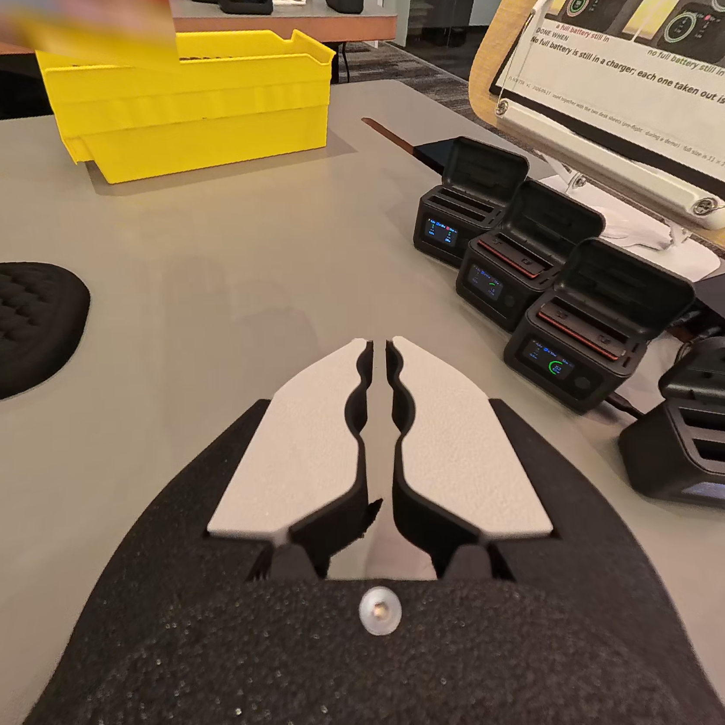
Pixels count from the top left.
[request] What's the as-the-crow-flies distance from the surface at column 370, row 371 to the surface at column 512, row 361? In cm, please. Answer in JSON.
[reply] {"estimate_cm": 17.7}
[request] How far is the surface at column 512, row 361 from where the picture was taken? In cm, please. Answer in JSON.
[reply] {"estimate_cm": 26.3}
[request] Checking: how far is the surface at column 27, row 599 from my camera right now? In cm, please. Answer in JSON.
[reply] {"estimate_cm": 17.4}
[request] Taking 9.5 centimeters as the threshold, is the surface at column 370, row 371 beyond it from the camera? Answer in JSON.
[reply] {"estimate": true}
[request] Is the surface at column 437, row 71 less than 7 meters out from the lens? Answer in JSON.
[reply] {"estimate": true}
